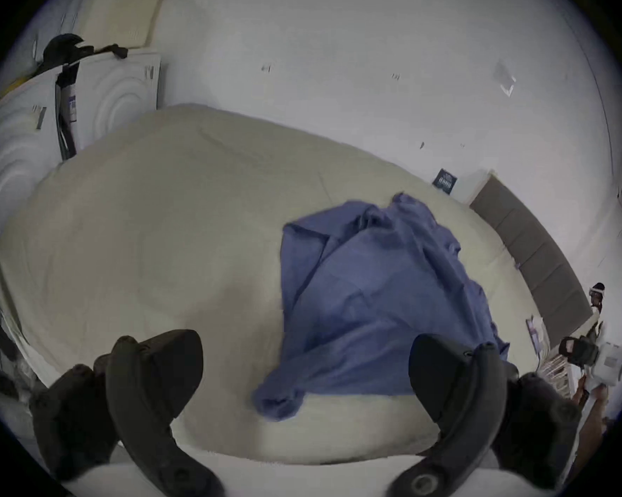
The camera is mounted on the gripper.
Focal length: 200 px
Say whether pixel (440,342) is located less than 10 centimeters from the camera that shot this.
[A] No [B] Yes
[B]

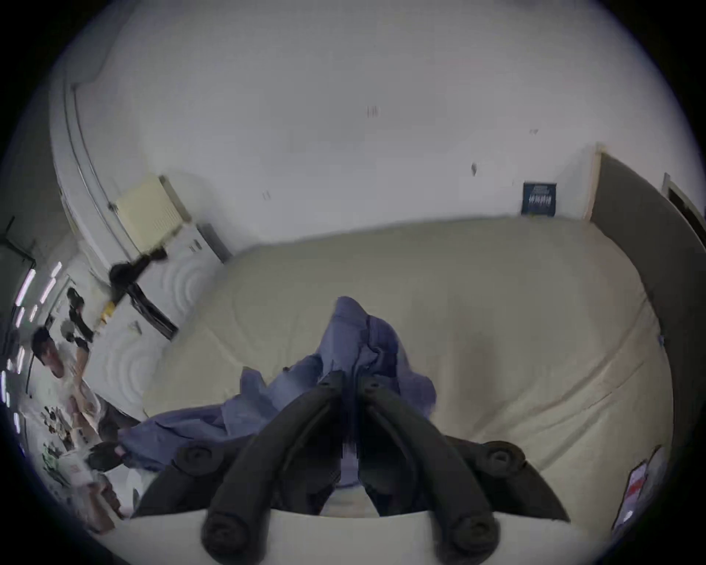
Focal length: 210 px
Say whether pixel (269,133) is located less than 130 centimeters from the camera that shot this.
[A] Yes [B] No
[A]

